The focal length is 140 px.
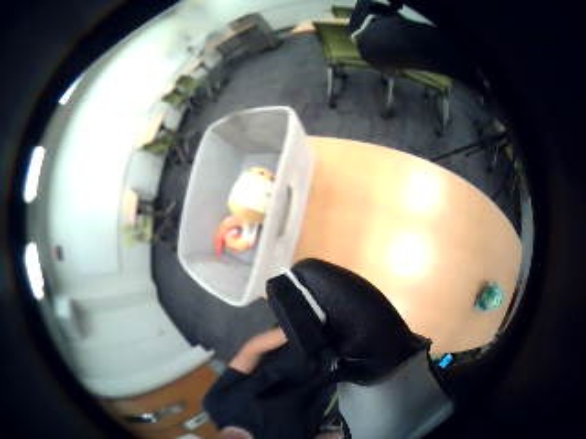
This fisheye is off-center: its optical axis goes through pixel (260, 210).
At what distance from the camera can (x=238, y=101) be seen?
1564mm

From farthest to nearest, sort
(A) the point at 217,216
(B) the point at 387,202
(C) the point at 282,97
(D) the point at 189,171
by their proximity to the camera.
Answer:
1. (D) the point at 189,171
2. (C) the point at 282,97
3. (A) the point at 217,216
4. (B) the point at 387,202

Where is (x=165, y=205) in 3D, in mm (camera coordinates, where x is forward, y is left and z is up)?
(2001, 1507, 68)

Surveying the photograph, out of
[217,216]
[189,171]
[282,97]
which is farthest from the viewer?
[189,171]

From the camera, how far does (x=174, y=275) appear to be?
5.963 feet

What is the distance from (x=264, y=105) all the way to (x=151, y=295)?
3772 millimetres

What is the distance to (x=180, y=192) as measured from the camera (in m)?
1.830

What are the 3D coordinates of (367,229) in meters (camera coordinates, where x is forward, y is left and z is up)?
(0.277, -0.245, -0.045)

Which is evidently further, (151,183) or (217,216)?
(151,183)

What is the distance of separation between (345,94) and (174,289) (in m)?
3.294

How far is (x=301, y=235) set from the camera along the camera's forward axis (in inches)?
13.71

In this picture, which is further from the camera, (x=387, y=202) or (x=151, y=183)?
(x=151, y=183)

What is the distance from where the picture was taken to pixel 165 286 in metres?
1.963

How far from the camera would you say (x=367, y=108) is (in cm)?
87.3

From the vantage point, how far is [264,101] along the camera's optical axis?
4.502 feet

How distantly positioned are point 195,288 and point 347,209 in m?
1.946

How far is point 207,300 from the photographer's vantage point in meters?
1.469

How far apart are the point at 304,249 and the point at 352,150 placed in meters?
0.281

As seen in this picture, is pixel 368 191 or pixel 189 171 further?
pixel 189 171

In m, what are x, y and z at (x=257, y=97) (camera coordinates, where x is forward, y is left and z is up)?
(1.432, 0.038, 1.362)

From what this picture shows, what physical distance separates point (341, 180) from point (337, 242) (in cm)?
15.1

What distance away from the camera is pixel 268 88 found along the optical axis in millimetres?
1376

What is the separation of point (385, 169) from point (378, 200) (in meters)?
0.081
